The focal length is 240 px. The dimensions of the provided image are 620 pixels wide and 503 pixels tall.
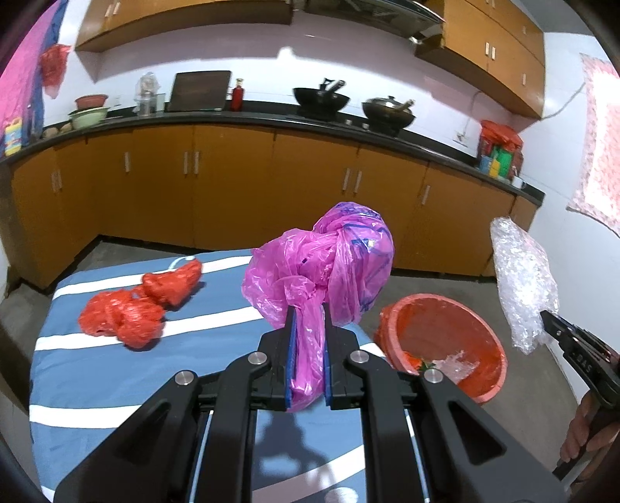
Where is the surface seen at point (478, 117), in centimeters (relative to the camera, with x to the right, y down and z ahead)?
(139.0, -110.9, 136.4)

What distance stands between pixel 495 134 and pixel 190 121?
204.8 cm

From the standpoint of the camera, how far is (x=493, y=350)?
360 mm

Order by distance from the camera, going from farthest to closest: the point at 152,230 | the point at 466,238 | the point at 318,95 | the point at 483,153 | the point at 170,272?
the point at 483,153, the point at 466,238, the point at 152,230, the point at 318,95, the point at 170,272

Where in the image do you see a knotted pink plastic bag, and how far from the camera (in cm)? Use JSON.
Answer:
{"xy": [322, 263], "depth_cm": 12.2}

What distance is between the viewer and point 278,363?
0.243 feet

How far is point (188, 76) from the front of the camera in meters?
1.122

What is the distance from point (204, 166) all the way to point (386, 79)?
131.5cm

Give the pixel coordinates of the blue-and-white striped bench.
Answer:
(116,383)

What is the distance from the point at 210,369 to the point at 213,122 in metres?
1.007

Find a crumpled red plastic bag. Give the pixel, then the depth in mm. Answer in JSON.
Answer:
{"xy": [140, 306], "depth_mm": 257}

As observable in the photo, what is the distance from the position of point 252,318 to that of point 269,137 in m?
0.857

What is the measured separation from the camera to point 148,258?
3.823 ft

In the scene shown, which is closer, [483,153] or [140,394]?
[140,394]

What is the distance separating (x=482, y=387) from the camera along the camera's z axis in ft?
1.019

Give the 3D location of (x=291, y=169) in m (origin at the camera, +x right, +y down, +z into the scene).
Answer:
(-0.082, -0.372, 1.040)

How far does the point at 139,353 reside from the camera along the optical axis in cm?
24.5

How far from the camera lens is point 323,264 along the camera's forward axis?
0.122 metres

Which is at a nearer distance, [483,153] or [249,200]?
[249,200]

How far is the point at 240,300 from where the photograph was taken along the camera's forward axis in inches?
14.93
